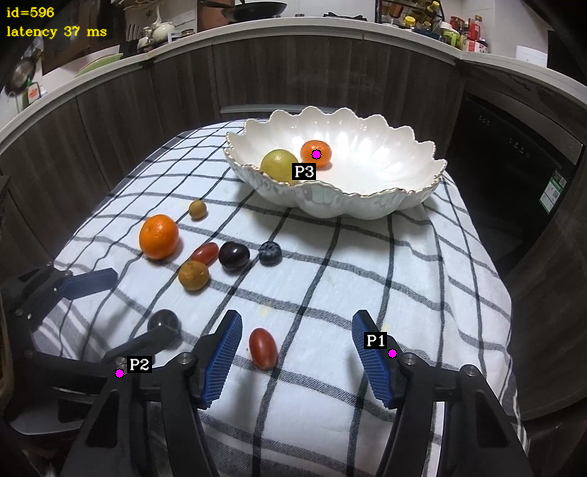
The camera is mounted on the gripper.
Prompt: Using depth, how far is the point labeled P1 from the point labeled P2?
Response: About 10.6 cm.

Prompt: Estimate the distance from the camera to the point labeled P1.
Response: About 7.6 cm.

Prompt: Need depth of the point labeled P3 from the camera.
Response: About 28.9 cm.

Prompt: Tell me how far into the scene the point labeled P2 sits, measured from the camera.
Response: About 5.7 cm.

